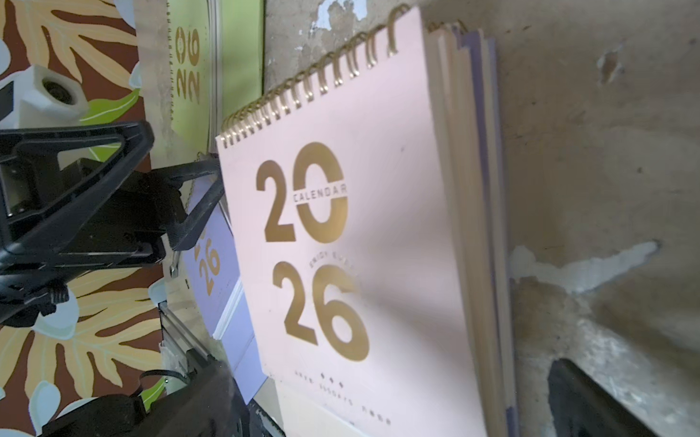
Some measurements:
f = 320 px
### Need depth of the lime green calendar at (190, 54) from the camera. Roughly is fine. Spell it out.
Thirty-four centimetres

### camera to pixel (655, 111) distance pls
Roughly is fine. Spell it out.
Eight centimetres

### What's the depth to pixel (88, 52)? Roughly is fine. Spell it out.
Fifty-nine centimetres

